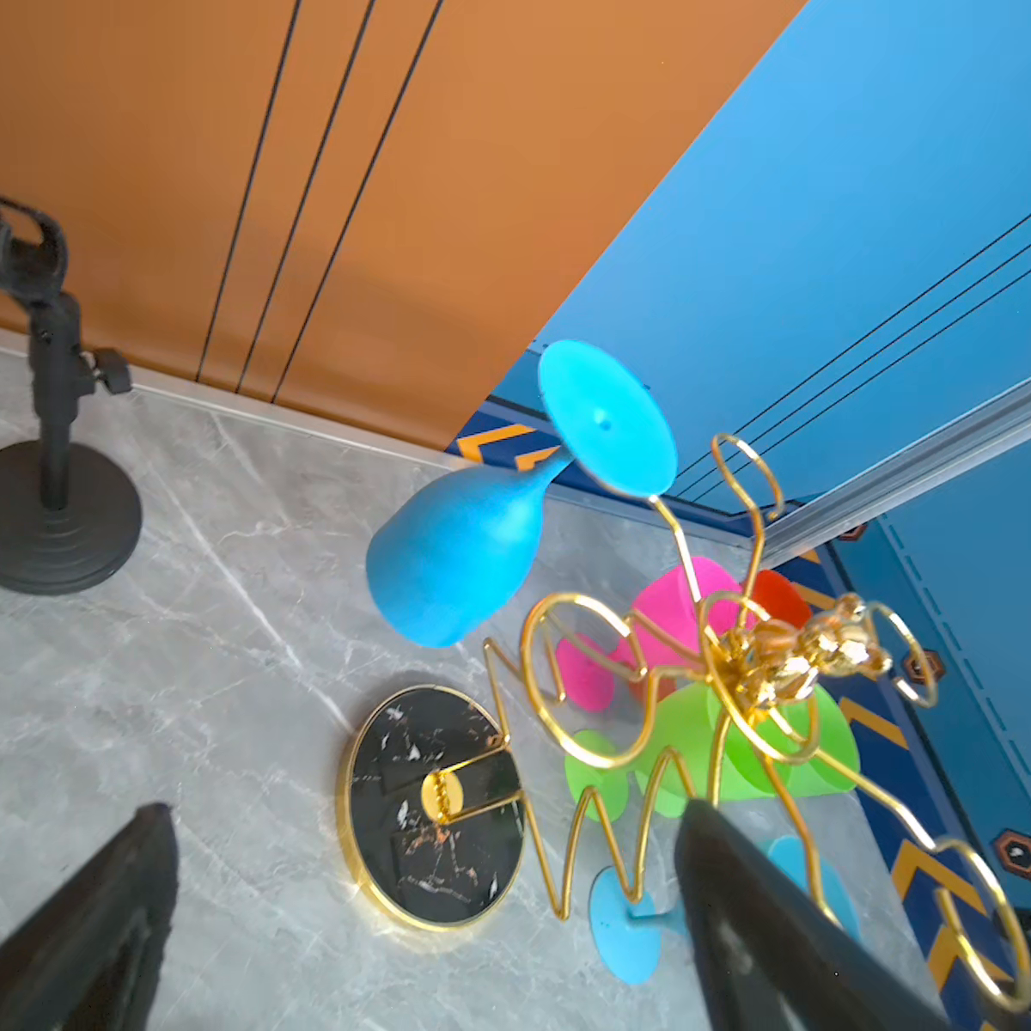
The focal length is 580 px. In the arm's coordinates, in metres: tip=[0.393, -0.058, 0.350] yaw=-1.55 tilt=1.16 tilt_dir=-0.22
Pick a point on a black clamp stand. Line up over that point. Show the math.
Black clamp stand: at (45, 506)
Spot straight below the gripper: (145, 930)
Error right in the picture ≈ -0.125 m
Error up in the picture ≈ 0.220 m
Picture right, in the arm's axes = (cos(yaw), sin(yaw)) = (cos(-1.55), sin(-1.55)) = (0.021, -1.000)
Picture up, in the arm's axes = (-sin(yaw), cos(yaw)) = (1.000, 0.021)
Move = error right × picture right + error up × picture up = -0.125 × (0.021, -1.000) + 0.220 × (1.000, 0.021) = (0.217, 0.130) m
Target = tip + move = (0.393, -0.058) + (0.217, 0.130) = (0.610, 0.072) m
Length of the move = √(0.217² + 0.130²) = 0.253 m
Lined up before the move (within 0.02 m)? 0.253 ≥ 0.02, so no
